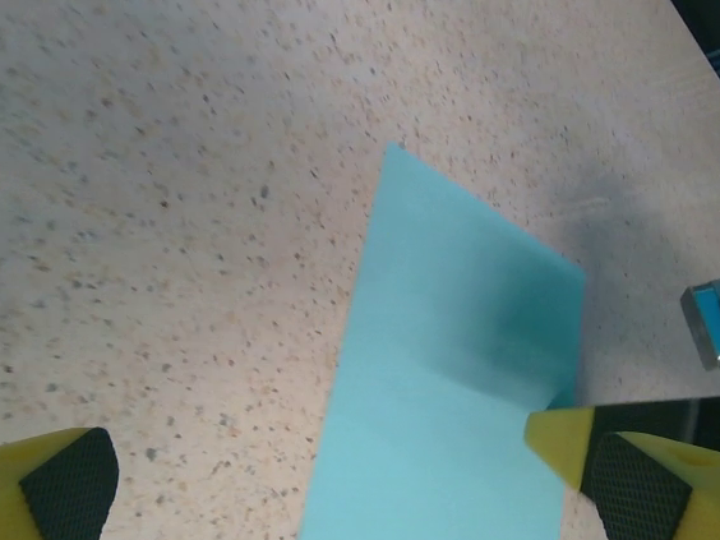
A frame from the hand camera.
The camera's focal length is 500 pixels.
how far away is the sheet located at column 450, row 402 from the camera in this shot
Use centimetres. Roughly 25.8 cm from the viewpoint.
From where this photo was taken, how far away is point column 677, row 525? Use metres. Estimated at 0.071 m.
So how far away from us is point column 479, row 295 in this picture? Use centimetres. That's 28.2 cm.
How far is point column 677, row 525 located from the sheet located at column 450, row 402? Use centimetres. I'd say 19.0 cm.
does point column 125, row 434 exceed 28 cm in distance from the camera No.
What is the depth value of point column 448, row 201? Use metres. It's about 0.273 m away.
